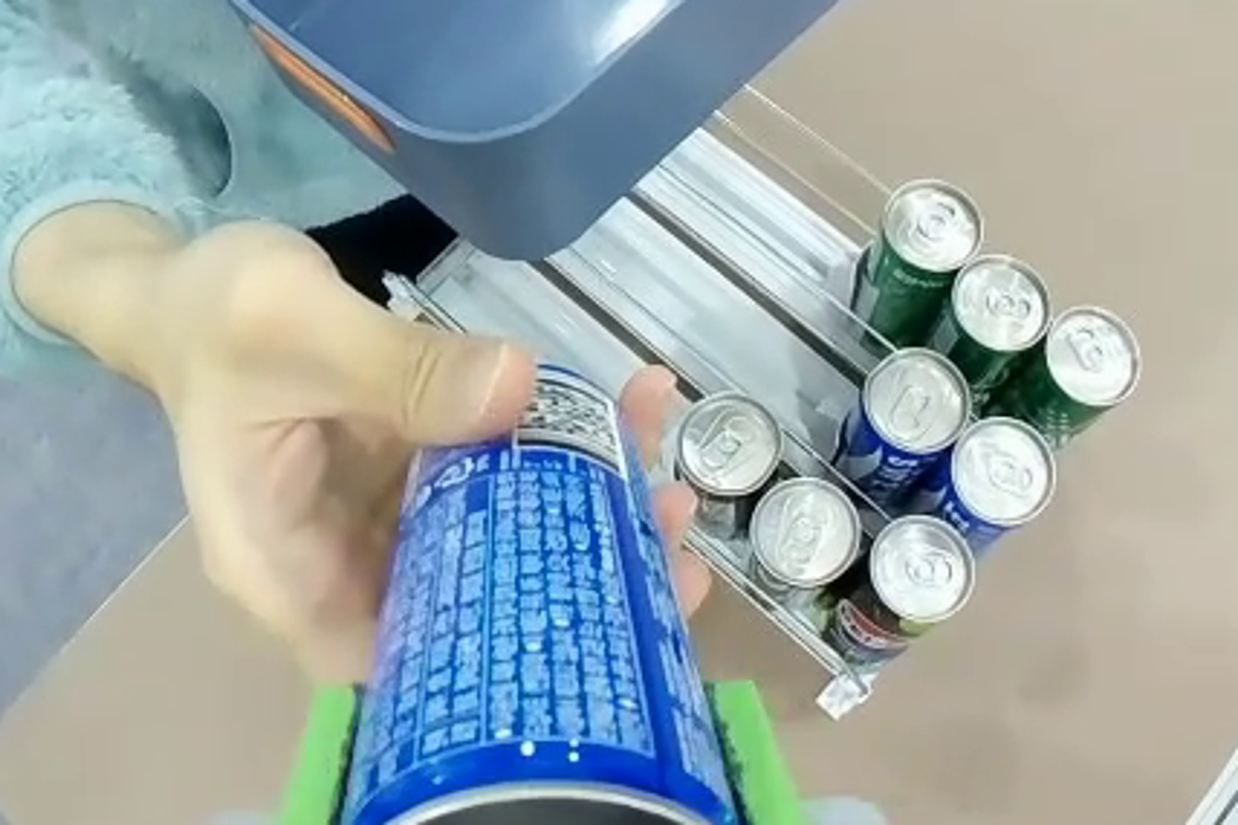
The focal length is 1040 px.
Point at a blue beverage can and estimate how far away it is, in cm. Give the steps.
Location: (539, 635)
Opposite edges: (359, 714), (703, 694)
Size in pixels = √((703 − 359)² + (714 − 694)²) = 345 px
True size ≈ 4.2 cm
Distance = focal length × true size ÷ size in pixels = 1040 × 4.2 ÷ 345 = 12.7 cm
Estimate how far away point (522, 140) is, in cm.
31.9
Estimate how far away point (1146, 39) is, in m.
0.665
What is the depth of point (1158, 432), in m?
0.584
